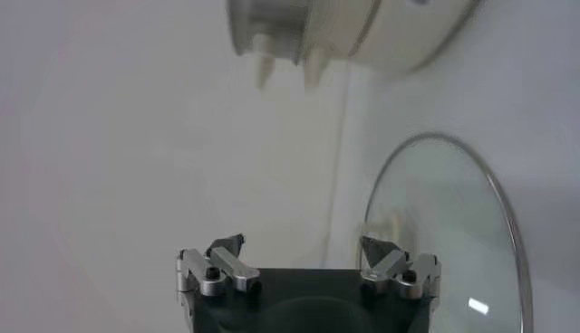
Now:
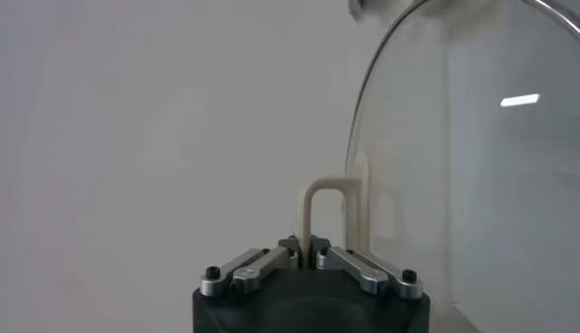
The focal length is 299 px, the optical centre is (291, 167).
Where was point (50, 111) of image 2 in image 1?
out of view
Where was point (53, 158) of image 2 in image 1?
out of view
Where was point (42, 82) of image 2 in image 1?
out of view
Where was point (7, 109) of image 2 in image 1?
out of view
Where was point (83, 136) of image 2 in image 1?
out of view
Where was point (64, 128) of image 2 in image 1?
out of view
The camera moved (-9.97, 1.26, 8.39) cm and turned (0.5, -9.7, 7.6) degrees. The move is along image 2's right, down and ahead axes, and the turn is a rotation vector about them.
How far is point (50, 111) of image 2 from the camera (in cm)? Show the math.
Same point in image 1: out of view, so can't triangulate
Estimated depth ~ 56.8 cm
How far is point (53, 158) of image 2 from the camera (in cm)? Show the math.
Same point in image 1: out of view, so can't triangulate
Estimated depth ~ 56.8 cm
